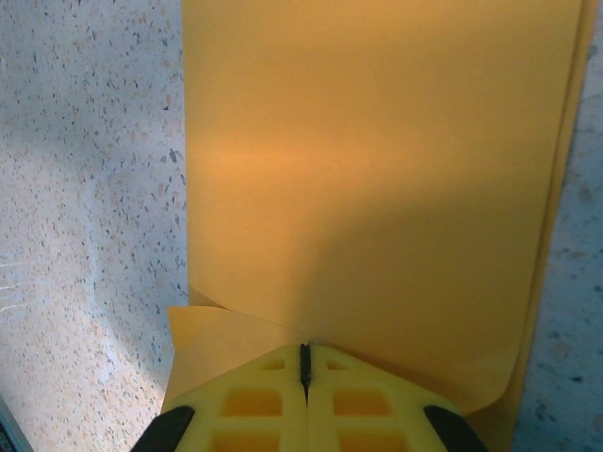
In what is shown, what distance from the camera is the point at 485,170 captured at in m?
0.06

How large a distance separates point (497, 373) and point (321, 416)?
3.4 centimetres

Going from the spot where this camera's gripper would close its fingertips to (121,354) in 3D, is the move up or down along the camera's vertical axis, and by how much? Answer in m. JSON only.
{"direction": "down", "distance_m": 0.024}

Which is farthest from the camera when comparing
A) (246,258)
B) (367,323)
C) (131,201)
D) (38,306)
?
(38,306)

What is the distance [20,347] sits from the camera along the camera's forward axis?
290mm

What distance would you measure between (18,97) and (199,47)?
0.587 ft

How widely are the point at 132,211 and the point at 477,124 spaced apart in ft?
0.42

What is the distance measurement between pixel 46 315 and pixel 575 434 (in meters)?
0.28

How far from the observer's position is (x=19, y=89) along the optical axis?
0.705ft

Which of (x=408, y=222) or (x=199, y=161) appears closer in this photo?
(x=408, y=222)

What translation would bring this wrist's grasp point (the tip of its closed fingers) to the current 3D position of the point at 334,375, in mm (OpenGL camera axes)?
(5, 5, 18)

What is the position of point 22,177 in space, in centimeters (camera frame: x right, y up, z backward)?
(-17.8, 3.3, -23.2)

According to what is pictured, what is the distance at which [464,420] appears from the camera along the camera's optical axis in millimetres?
59

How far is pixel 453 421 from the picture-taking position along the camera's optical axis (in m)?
0.06

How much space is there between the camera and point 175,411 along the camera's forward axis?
62mm

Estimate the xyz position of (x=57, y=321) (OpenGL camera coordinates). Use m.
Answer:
(-0.151, -0.056, -0.224)

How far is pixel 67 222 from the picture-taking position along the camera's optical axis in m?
0.19

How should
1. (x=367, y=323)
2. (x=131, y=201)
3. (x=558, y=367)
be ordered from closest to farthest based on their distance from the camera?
(x=558, y=367)
(x=367, y=323)
(x=131, y=201)

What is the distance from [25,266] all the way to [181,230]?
0.648ft

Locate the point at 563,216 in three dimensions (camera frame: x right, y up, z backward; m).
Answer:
(0.042, 0.002, -0.058)

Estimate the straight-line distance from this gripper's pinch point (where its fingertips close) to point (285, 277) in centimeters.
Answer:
2.3

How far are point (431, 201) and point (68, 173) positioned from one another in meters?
0.18

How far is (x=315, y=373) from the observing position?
0.07 m

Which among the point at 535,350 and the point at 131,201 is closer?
the point at 535,350

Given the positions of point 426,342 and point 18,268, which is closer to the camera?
point 426,342

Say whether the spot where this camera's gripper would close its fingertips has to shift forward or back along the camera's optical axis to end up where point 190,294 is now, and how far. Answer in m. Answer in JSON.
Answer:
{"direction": "forward", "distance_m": 0.034}

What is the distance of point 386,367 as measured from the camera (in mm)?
83
